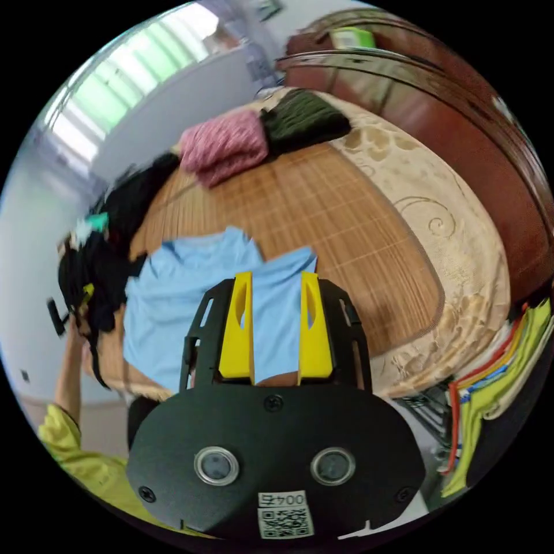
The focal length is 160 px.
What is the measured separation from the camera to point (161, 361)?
36.1 centimetres

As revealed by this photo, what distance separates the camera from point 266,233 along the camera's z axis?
1.253 feet

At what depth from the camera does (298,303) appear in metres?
0.304

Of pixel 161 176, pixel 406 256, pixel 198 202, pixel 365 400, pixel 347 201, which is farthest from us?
pixel 161 176

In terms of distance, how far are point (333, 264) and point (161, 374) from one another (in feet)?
1.822

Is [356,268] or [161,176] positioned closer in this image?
[356,268]

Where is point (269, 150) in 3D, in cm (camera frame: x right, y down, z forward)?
(-2.7, -44.0, 44.1)

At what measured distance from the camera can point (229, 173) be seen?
469mm

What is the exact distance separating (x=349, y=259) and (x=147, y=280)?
64.1 centimetres

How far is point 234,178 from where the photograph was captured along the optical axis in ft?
1.614

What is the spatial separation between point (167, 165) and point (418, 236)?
1.156 meters

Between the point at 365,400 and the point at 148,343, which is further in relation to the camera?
the point at 148,343

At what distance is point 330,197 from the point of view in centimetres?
35.9

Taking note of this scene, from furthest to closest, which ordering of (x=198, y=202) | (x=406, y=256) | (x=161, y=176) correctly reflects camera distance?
(x=161, y=176)
(x=198, y=202)
(x=406, y=256)

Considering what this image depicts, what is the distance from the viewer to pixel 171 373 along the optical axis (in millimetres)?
341

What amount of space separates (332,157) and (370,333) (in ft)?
1.647

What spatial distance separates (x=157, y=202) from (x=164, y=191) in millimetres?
66

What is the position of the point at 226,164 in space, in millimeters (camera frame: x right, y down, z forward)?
(-173, -390, 443)

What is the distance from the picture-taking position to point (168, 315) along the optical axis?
0.397m

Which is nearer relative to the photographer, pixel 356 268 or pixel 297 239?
pixel 356 268

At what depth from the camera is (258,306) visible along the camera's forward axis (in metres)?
0.316

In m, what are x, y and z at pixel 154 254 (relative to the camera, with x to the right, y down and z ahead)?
(-0.468, -0.096, 0.496)

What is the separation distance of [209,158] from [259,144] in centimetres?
16.5
